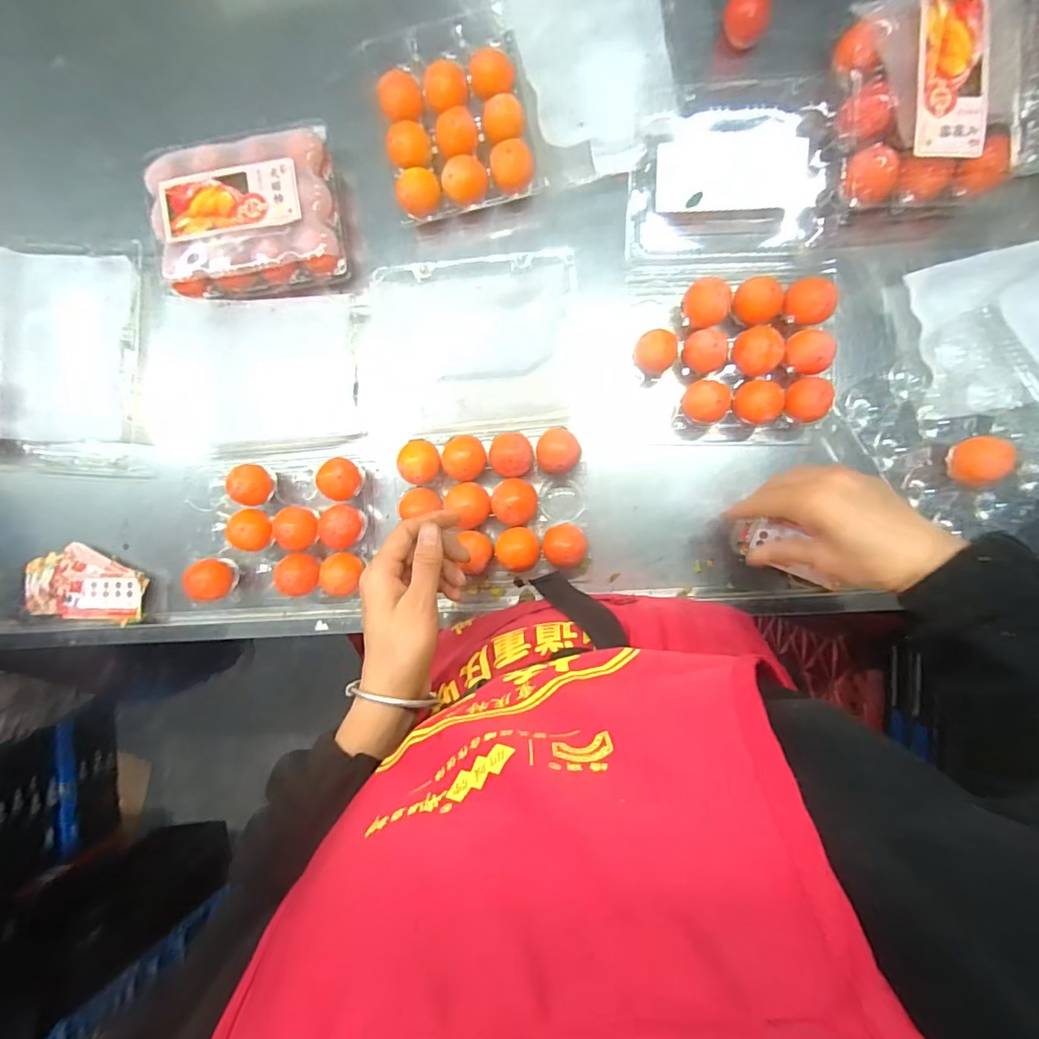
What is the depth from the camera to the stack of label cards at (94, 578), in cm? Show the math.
Edge pixels: (24, 578), (148, 587)
Real size across the line of sight ≈ 13.6 cm
Size in the image = √((148 − 24)² + (587 − 578)²) = 124 px
Focal length ≈ 520 px
Distance = focal length × real size / size in the image = 520 × 13.6 / 124 = 57.0 cm
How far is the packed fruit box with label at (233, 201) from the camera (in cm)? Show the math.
Edge pixels: (154, 235), (339, 201)
Real size across the line of sight ≈ 19.1 cm
Size in the image = √((339 − 154)² + (235 − 201)²) = 188 px
Distance = focal length × real size / size in the image = 520 × 19.1 / 188 = 52.8 cm
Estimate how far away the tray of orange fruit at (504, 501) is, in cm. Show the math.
Edge pixels: (396, 459), (581, 459)
Real size across the line of sight ≈ 18.4 cm
Size in the image = 581 − 396 = 185 px
Distance = focal length × real size / size in the image = 520 × 18.4 / 185 = 51.7 cm
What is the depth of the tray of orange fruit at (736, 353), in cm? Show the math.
Edge pixels: (632, 352), (836, 352)
Real size across the line of sight ≈ 19.8 cm
Size in the image = 836 − 632 = 204 px
Distance = focal length × real size / size in the image = 520 × 19.8 / 204 = 50.5 cm
